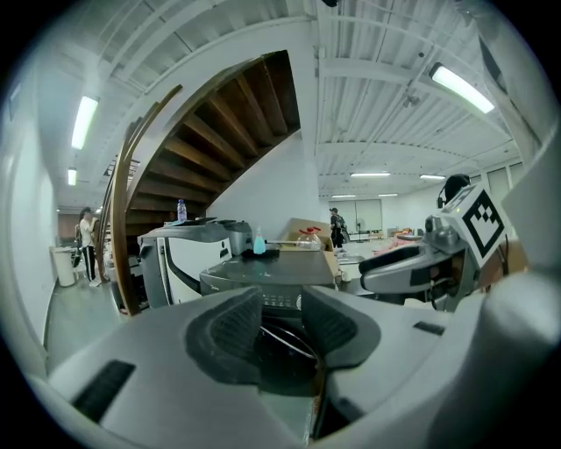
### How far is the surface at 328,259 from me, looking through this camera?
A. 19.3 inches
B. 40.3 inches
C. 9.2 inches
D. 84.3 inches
B

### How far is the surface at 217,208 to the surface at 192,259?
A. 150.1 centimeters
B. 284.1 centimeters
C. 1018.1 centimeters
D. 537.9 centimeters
A

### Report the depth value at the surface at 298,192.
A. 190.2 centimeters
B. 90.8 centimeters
A

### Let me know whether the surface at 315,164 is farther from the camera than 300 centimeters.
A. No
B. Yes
A

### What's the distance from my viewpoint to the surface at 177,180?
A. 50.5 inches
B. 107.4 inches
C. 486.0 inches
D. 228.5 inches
A

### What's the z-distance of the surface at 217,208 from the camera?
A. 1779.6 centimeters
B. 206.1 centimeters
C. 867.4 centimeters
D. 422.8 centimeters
B

